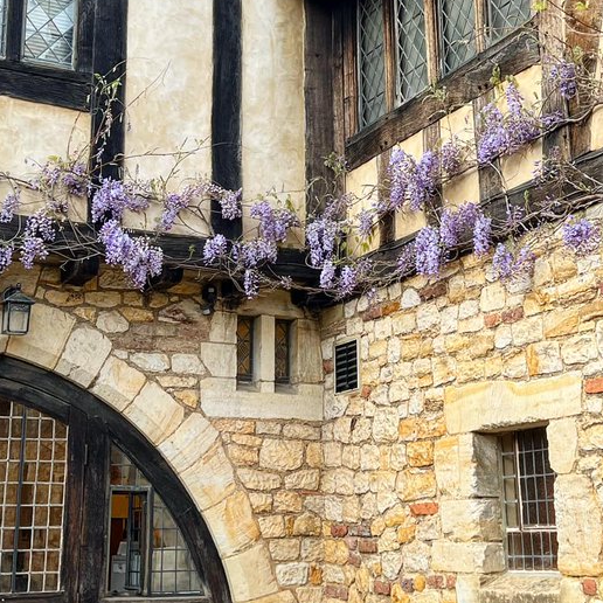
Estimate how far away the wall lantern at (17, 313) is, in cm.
574.6
